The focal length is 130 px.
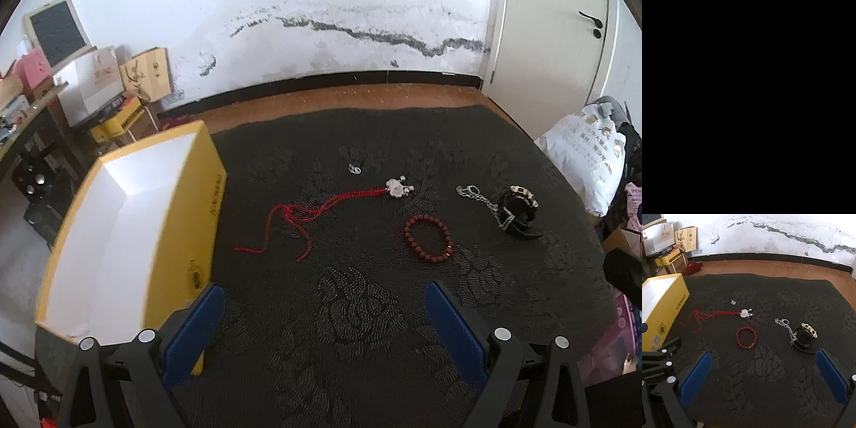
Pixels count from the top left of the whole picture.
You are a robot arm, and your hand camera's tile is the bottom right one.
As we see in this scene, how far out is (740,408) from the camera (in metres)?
0.234

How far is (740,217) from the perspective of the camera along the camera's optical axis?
3.760ft

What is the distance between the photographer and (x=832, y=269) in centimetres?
140.0

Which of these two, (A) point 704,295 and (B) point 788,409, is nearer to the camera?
(B) point 788,409

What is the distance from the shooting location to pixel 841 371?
66mm

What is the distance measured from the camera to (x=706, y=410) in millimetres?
231

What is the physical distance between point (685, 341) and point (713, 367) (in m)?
0.126

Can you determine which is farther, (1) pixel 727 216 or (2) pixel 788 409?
(1) pixel 727 216

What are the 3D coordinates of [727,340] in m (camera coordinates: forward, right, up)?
(0.347, -0.059, -0.053)

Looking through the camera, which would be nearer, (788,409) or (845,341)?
(788,409)

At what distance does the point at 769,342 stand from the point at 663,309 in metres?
0.345

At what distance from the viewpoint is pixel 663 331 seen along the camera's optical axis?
0.349 metres

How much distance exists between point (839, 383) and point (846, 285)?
5.399 ft

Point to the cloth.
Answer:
(764, 398)

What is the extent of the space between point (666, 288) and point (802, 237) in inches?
59.90

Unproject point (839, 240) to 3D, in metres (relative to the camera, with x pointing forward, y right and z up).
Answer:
(1.069, 1.118, 1.035)

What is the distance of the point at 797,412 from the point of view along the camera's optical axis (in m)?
0.212

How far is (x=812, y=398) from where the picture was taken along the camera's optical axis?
227mm
